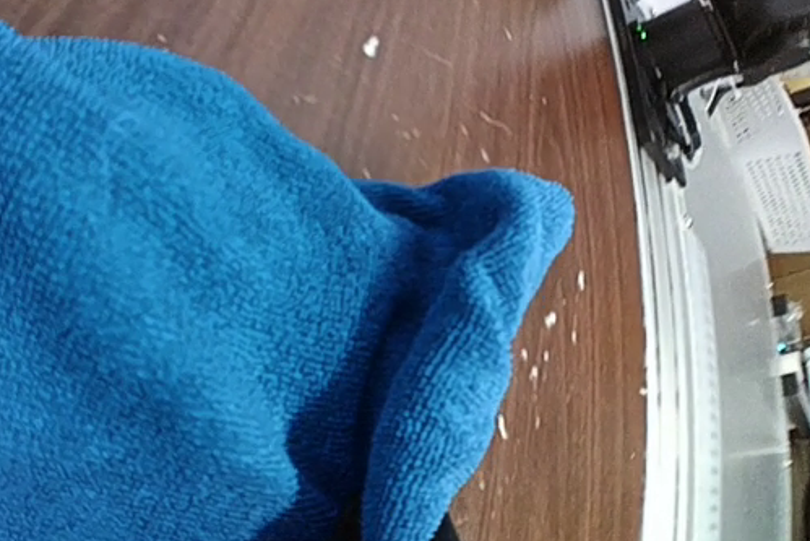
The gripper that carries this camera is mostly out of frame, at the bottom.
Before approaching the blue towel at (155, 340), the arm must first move three centimetres to the left and five centimetres up.
